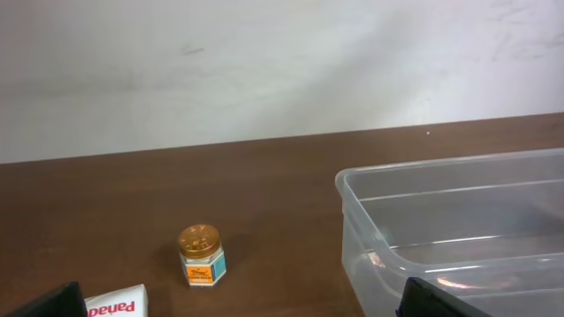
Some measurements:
can u tell if the container at (456, 221) is left or right of gripper
A. right
B. left
Answer:
A
can u tell if the jar at (199, 240) is left or right of gripper
A. right
B. left
Answer:
B
What's the forward offset of the jar at (199, 240) from the fingertips along the tool axis?
A. 6.8 inches
B. 11.4 inches
Answer:
A
